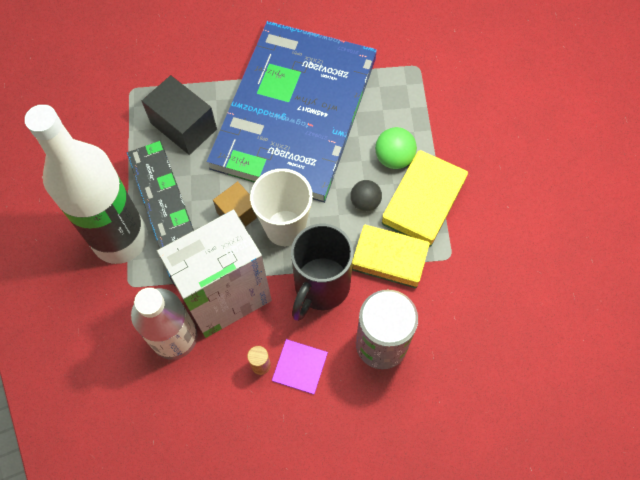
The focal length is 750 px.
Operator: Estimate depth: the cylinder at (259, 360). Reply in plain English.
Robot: It's 35.0 inches away.
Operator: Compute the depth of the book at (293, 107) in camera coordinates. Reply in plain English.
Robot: Roughly 41.5 inches.
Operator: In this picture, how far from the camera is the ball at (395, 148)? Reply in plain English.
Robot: Its depth is about 39.1 inches.
